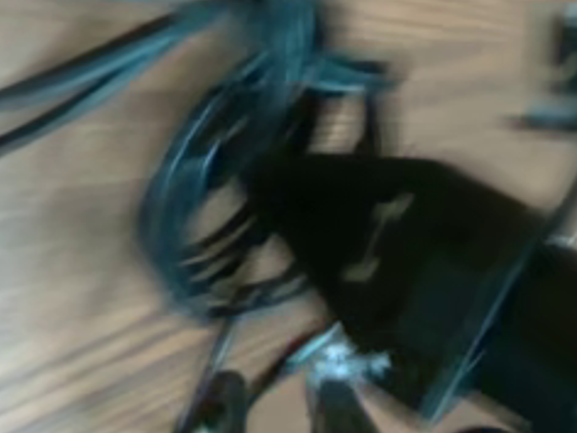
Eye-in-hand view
Q1. Identify whichever of point <103, 348> and point <1, 231> lies farther from the camera.
A1. Point <103, 348>.

Q2. Estimate, in the real 3D scene, the distance from point <404, 172> to point <103, 348>. I need it in m.
A2. 0.161 m.

Q3. How far from the camera would you say point <96, 211> is? I need it in m.
A3. 0.313 m.

Q4. Distance of point <15, 74> relative to point <1, 231>? I need it in m.
A4. 0.056 m.

